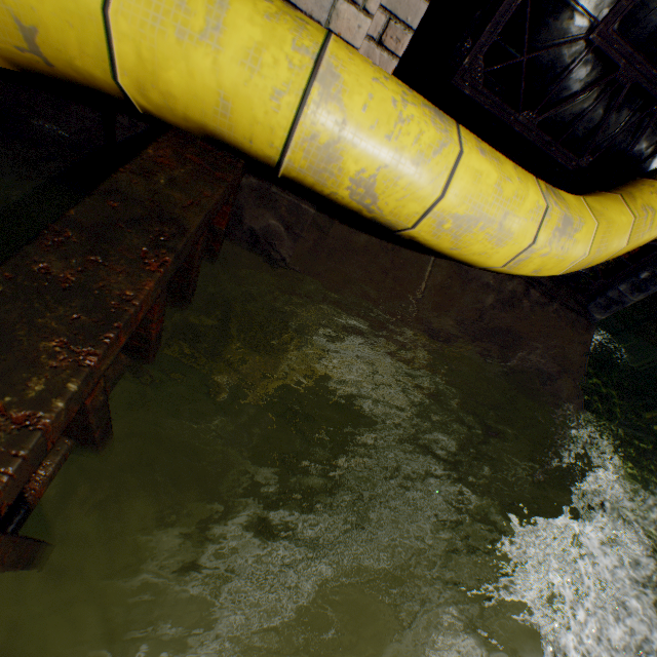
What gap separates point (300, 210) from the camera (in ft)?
4.82

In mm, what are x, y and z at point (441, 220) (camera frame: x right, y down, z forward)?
(403, -385, 1167)

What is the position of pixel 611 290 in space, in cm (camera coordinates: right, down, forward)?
(430, -59, 500)

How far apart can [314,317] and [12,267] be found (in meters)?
1.20

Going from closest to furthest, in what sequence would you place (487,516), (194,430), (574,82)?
(194,430) < (487,516) < (574,82)

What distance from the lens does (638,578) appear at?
8.72m

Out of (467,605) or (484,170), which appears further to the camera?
(467,605)

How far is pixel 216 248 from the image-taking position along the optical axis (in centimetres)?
150

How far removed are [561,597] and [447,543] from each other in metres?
8.37

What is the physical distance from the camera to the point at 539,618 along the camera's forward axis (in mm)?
6387

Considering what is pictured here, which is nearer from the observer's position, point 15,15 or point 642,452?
point 15,15

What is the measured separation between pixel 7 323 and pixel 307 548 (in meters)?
1.21

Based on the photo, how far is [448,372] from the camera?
193 cm

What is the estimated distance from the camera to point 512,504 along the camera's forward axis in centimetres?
202

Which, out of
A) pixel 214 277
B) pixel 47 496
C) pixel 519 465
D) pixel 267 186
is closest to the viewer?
pixel 47 496

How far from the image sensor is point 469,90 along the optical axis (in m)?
2.50

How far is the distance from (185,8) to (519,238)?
4.18 ft

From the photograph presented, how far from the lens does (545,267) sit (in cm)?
153

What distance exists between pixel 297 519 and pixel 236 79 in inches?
58.7

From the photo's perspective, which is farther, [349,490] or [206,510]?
[349,490]

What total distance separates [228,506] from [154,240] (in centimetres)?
98

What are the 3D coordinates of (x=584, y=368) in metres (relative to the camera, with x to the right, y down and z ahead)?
(1.88, 0.29, 2.42)

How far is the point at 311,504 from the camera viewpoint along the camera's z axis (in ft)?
4.48
